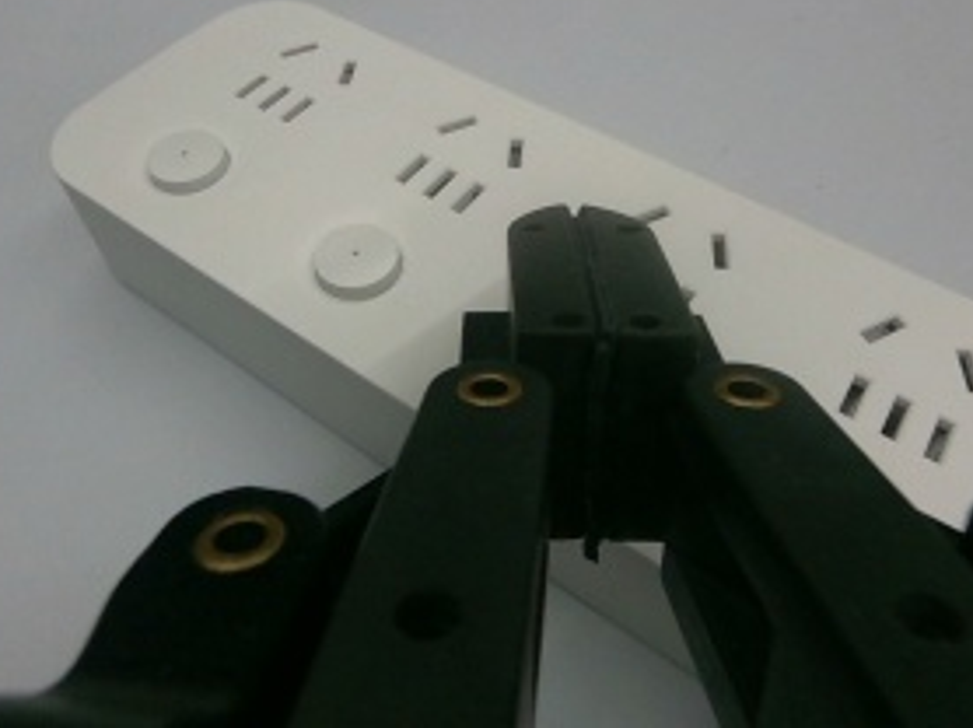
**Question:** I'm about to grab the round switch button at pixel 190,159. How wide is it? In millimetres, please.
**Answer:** about 13 millimetres

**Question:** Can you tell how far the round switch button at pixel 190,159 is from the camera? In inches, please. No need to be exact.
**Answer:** about 5 inches

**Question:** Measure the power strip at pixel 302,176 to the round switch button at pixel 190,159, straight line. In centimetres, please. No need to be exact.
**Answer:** about 2 centimetres

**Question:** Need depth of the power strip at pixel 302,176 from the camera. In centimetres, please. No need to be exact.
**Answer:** about 14 centimetres

